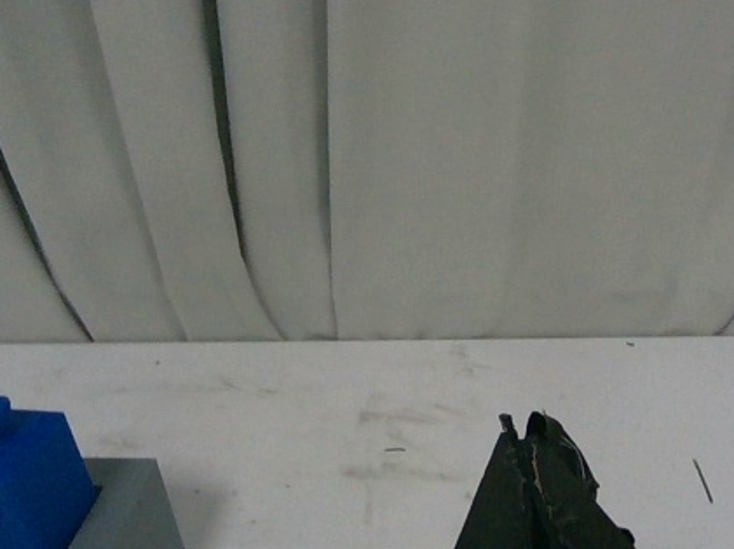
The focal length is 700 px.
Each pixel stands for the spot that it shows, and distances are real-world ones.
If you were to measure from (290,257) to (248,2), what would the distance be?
7.67 inches

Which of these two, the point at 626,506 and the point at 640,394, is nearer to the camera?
the point at 626,506

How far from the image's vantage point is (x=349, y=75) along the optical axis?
0.454 meters

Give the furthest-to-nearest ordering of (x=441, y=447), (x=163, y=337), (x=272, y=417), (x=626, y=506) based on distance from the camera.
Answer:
(x=163, y=337)
(x=272, y=417)
(x=441, y=447)
(x=626, y=506)

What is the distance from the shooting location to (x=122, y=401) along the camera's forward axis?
0.561m

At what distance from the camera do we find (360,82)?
45.7cm

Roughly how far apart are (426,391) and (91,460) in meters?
0.252

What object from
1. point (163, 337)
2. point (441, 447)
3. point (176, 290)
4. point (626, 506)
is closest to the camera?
point (626, 506)

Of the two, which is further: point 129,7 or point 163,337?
point 163,337

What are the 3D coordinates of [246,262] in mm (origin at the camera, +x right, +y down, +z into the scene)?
(-93, -9, 557)

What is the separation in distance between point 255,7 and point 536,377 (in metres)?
0.341

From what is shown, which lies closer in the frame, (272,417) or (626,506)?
(626,506)

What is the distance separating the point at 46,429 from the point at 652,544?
0.342m

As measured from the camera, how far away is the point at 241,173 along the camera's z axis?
0.503 m

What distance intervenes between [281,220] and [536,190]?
0.190 m

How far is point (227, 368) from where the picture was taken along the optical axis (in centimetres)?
58.9

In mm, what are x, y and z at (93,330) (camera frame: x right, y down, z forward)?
(-233, 48, 618)

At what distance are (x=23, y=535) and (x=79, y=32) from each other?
303 mm

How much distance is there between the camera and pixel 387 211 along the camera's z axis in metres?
0.517

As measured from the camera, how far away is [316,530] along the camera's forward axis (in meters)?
0.435

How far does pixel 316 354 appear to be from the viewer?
1.963ft

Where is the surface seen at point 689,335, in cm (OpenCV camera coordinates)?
(28.2, 5.3, 58.2)

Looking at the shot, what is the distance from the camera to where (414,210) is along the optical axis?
515mm
